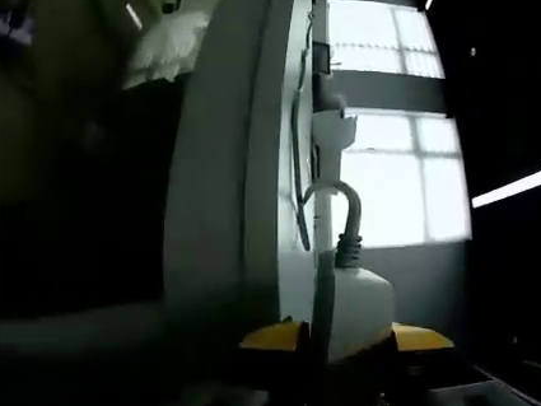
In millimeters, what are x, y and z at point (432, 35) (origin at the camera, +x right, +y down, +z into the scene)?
(2502, -2891, 3220)

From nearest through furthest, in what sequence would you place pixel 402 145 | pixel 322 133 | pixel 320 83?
pixel 322 133
pixel 320 83
pixel 402 145

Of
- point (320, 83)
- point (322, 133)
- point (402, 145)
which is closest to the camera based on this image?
point (322, 133)

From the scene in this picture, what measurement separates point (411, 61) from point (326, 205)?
2580 mm

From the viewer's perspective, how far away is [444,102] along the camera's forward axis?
299.8 cm

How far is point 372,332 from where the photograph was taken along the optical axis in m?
0.09

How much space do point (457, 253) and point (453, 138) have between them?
1603 millimetres

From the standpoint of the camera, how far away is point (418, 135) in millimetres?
3035

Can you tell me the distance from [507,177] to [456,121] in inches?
48.79

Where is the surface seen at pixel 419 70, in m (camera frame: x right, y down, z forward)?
(2.091, -2.010, 3.159)

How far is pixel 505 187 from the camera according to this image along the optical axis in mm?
1799

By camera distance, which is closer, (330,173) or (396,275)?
(330,173)

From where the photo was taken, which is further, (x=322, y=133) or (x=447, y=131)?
(x=447, y=131)

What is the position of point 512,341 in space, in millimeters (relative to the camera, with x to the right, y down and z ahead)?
(2649, 1699, 1815)

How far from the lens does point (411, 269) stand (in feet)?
9.26

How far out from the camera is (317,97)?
2710mm

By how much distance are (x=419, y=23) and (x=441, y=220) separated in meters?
3.42

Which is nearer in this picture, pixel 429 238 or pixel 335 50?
pixel 429 238

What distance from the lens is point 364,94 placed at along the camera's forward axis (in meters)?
3.20

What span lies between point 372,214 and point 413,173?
0.76m

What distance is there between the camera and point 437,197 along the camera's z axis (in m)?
2.88

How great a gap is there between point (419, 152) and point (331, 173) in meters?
2.28

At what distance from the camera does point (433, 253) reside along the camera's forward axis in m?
2.79
